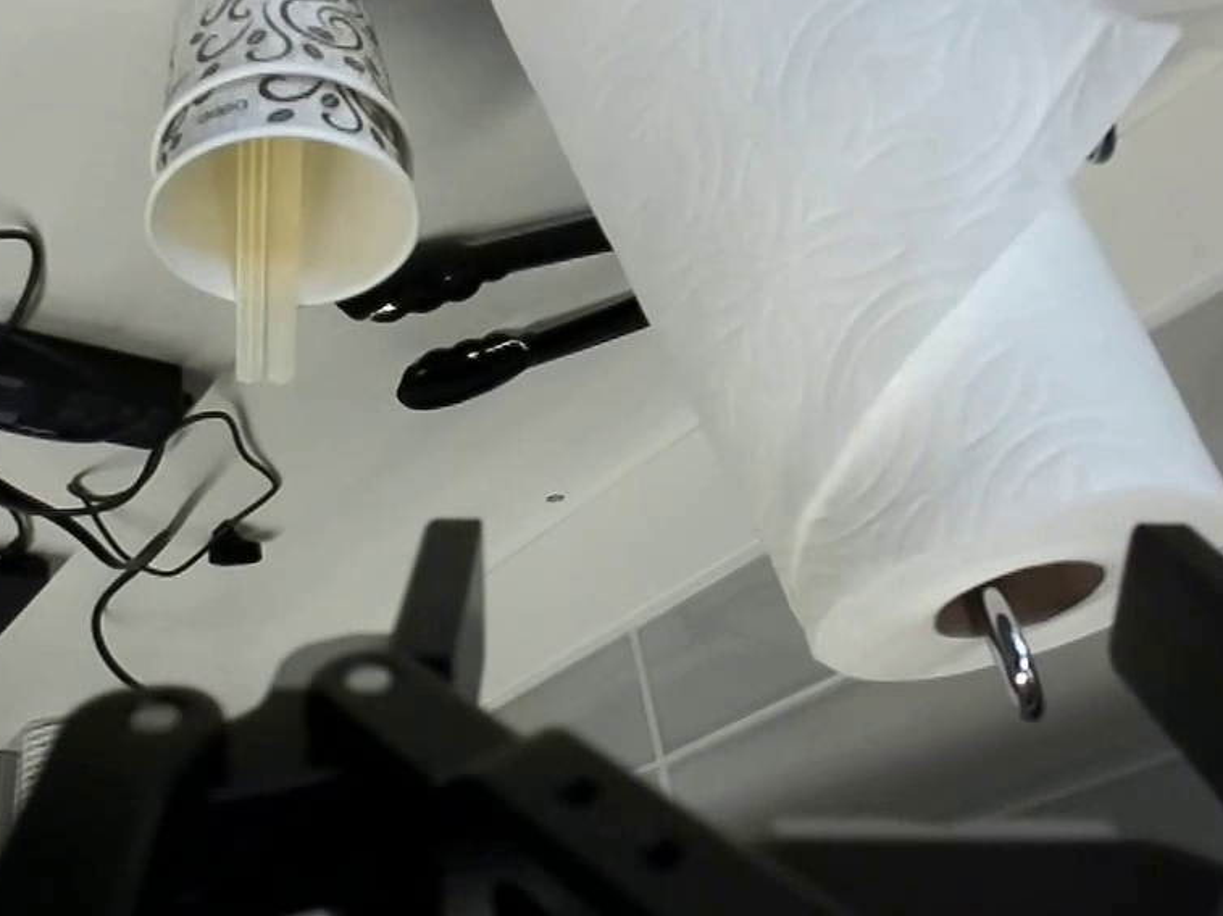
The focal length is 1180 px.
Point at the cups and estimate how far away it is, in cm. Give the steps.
Pixel: (278, 65)
Endpoints: (167, 90), (394, 103)
Span in the image = sqrt((394 - 167)**2 + (103 - 90)**2) = 227 px
Actual span ~ 7.2 cm
Depth = focal length * actual span / span in the image = 1180 * 7.2 / 227 = 37.4 cm
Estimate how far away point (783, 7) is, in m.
0.279
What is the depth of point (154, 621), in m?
0.968
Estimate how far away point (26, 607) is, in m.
0.901
